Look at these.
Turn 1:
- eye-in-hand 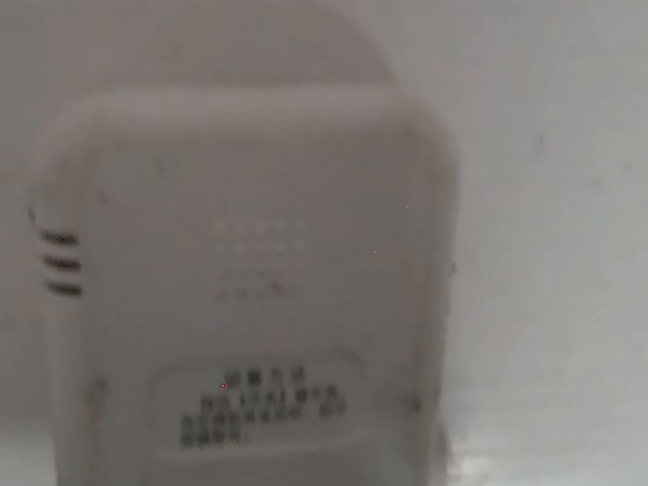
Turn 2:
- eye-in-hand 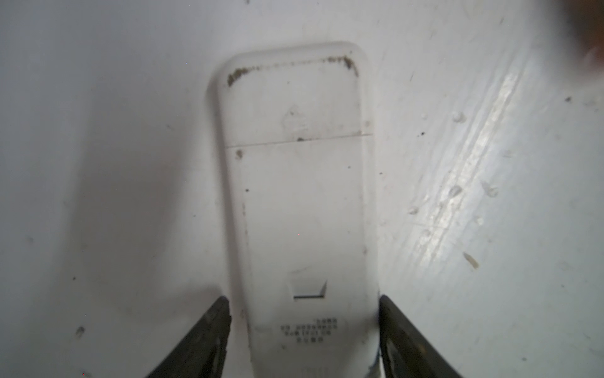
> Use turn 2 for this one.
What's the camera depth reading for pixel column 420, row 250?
around 9.1 centimetres
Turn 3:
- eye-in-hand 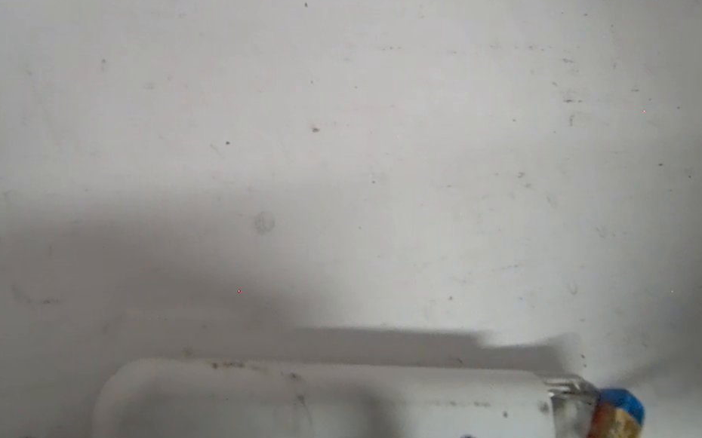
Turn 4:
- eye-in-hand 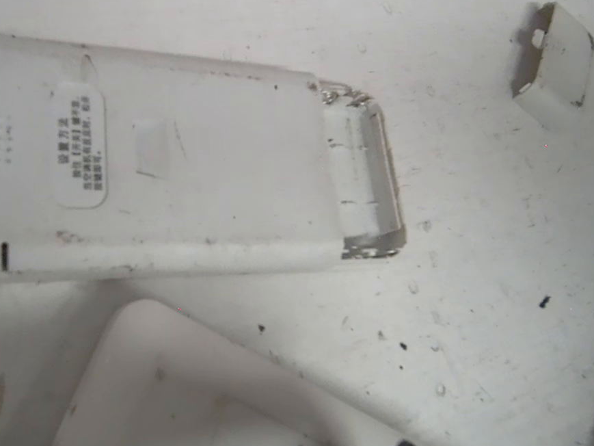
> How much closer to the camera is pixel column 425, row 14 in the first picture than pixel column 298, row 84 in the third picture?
5.0 centimetres
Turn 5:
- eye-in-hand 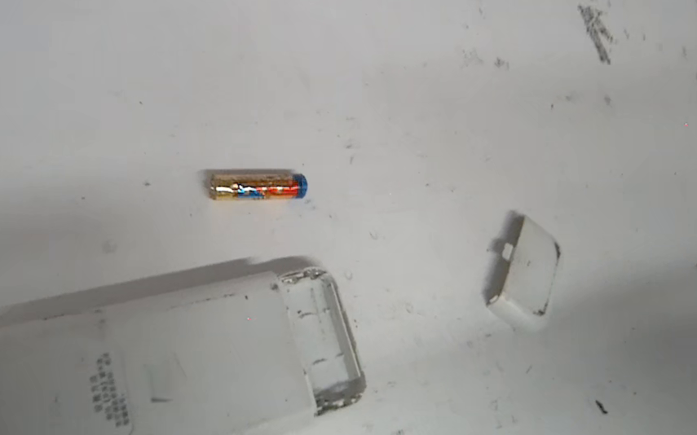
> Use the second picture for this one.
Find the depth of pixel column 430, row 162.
around 8.4 centimetres
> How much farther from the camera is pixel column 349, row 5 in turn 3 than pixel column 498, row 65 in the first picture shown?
5.9 centimetres
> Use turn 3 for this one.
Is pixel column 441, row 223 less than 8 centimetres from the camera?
no
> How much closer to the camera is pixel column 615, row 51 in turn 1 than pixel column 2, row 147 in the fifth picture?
9.7 centimetres
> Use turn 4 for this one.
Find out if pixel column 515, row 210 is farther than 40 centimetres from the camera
no
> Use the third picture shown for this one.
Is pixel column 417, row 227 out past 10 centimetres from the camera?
yes
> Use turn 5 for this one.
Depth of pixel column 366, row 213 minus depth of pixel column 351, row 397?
around 4.6 centimetres
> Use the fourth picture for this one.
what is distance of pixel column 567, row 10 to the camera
around 24.7 centimetres
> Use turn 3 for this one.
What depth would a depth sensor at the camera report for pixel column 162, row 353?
around 10.7 centimetres
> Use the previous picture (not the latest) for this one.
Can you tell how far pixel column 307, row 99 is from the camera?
around 13.3 centimetres
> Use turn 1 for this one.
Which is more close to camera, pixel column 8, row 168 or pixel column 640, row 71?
pixel column 8, row 168
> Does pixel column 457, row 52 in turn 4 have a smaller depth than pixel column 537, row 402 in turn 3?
no
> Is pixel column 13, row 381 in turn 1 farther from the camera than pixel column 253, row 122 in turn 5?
no
